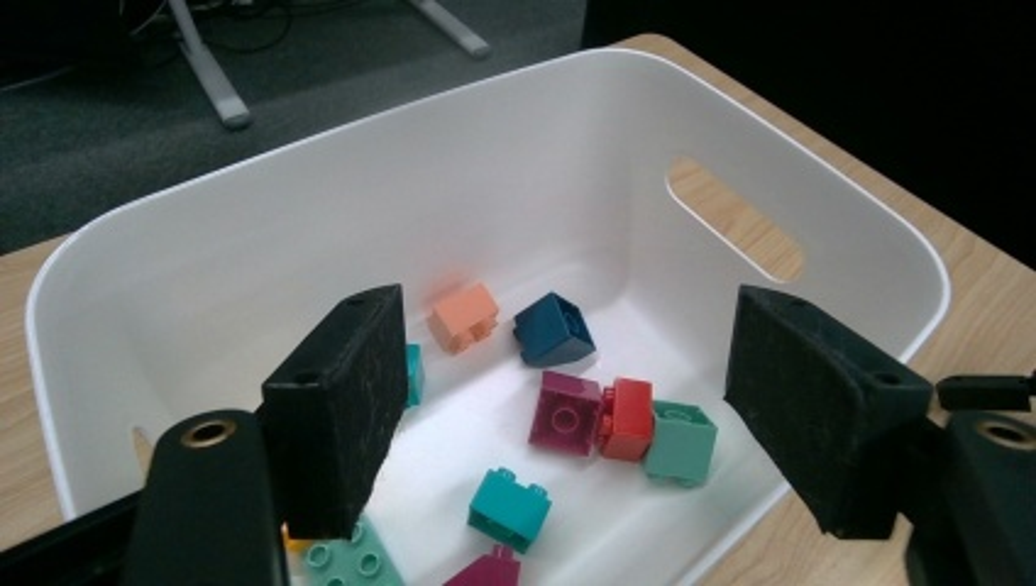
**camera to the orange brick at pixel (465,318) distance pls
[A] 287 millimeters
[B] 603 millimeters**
A

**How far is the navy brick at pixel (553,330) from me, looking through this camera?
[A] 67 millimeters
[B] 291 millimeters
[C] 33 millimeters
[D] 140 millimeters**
B

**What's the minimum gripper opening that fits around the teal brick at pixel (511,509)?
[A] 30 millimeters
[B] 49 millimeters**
A

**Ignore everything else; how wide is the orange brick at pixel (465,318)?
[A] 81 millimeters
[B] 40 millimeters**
B

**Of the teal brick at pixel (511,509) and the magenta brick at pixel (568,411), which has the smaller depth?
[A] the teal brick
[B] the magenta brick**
A

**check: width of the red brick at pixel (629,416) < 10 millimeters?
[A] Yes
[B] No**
B

